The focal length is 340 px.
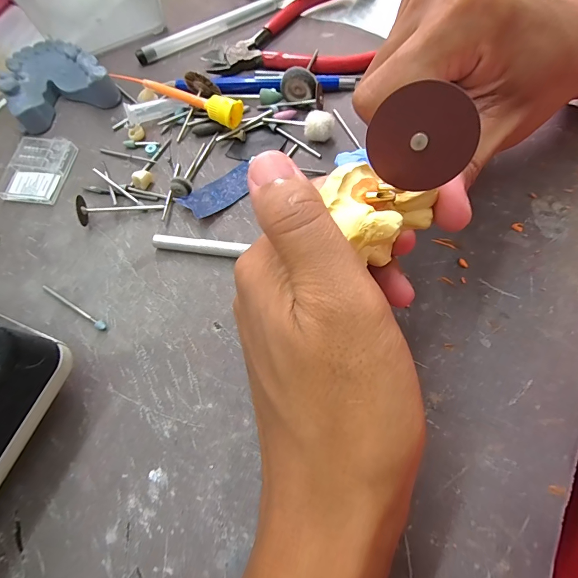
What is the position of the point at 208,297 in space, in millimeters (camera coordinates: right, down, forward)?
(-43, 4, 183)

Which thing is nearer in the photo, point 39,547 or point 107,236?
point 39,547

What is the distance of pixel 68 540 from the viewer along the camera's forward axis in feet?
0.469

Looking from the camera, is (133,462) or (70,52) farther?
(70,52)

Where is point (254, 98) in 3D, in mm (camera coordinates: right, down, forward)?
(-24, -129, 231)

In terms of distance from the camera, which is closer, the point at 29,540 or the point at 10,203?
the point at 29,540

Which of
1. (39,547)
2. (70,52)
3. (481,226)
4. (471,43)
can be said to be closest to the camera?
(471,43)

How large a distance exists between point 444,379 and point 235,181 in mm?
160

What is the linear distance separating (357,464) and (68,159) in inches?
9.51

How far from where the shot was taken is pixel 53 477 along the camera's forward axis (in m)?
0.151

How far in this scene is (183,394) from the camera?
0.164 metres

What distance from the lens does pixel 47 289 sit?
0.609ft

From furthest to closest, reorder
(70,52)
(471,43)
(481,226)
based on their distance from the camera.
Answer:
(70,52)
(481,226)
(471,43)

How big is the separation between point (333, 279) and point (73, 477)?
0.150 meters

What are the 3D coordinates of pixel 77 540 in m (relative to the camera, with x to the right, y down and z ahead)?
(-0.089, 0.105, 0.143)

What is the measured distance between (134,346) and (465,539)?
17.1 cm

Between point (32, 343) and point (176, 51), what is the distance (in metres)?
0.233

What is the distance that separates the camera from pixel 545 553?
0.138 meters

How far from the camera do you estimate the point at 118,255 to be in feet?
0.634

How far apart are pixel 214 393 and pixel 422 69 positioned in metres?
0.162

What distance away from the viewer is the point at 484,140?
0.139 meters

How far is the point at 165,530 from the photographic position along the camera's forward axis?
0.144 meters

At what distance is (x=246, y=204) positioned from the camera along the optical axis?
0.204 meters
